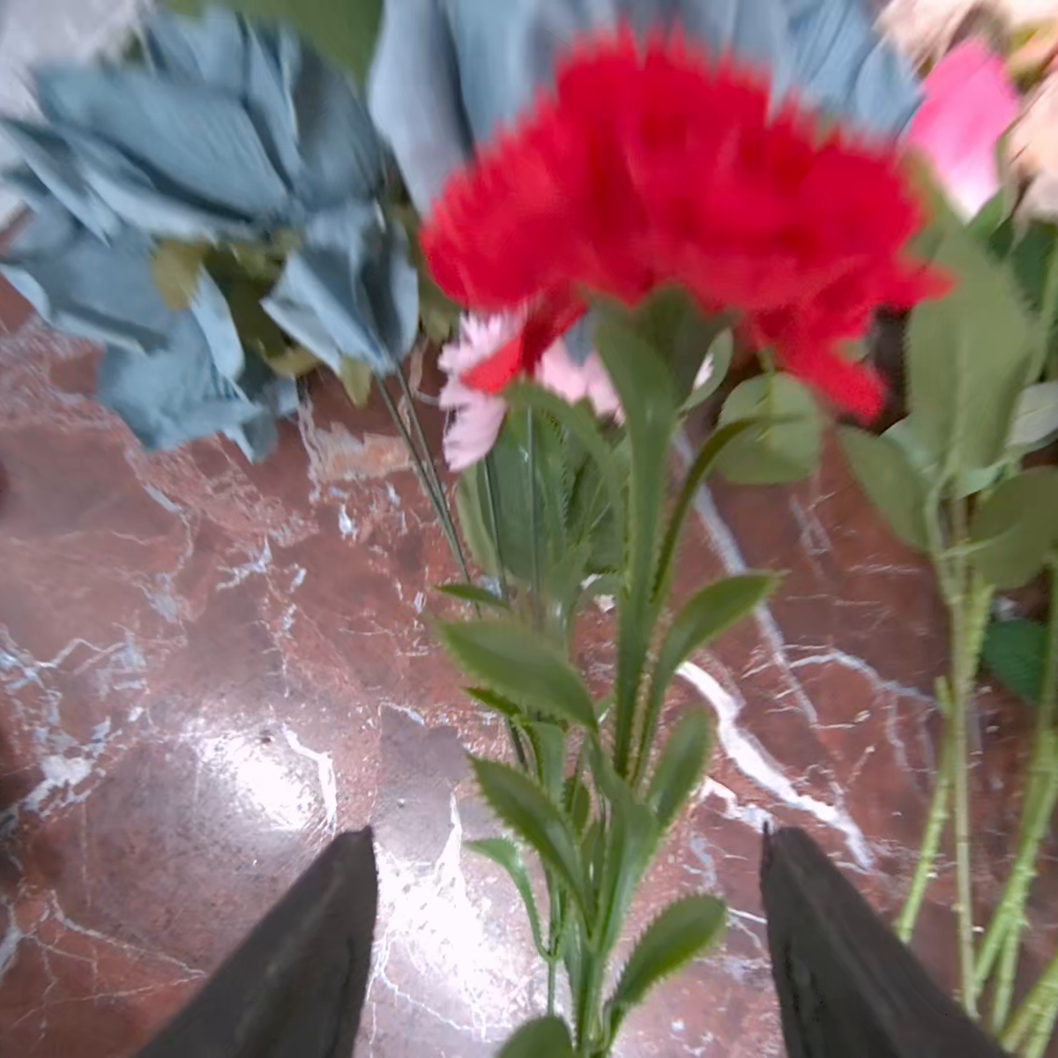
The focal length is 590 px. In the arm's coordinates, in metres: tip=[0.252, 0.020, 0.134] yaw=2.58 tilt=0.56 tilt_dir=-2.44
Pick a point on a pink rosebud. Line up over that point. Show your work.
Pink rosebud: pixel (970, 104)
Spot straight below the gripper: (505, 696)
Error right in the image ≈ 0.142 m
Error up in the image ≈ 0.182 m
Image right, in the arm's axes = (cos(yaw), sin(yaw)) = (cos(2.58), sin(2.58)) = (-0.846, 0.533)
Image up, in the arm's axes = (-sin(yaw), cos(yaw)) = (-0.533, -0.846)
Move = error right × image right + error up × image up = 0.142 × (-0.846, 0.533) + 0.182 × (-0.533, -0.846) = (-0.217, -0.078) m
Target = tip + move = (0.252, 0.020) + (-0.217, -0.078) = (0.035, -0.058) m
Length of the move = √((-0.217)² + (-0.078)²) = 0.231 m
Lined up before moving (within 0.02 m)? 0.231 ≥ 0.02, so no
